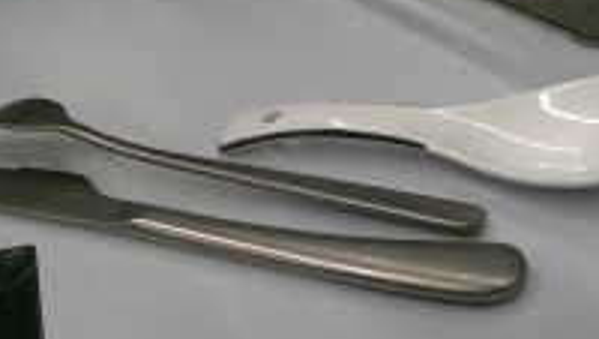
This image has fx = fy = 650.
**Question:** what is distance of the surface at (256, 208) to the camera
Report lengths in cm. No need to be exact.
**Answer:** about 19 centimetres

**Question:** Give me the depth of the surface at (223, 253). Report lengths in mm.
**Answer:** about 178 millimetres

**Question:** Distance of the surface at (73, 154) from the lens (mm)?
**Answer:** about 223 millimetres

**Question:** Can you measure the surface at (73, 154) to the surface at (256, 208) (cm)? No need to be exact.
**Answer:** about 7 centimetres

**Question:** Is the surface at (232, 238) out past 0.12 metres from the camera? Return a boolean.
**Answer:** true

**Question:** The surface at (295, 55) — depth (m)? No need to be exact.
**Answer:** about 0.25 metres

